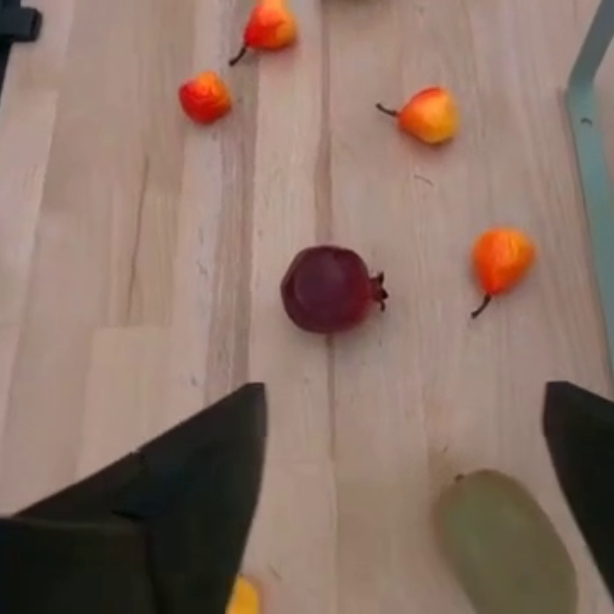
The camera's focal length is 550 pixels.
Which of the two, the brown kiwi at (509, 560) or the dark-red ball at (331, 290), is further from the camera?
the dark-red ball
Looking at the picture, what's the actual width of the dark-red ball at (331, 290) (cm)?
5.5 centimeters
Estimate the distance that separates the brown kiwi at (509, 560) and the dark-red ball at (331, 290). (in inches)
5.5 inches
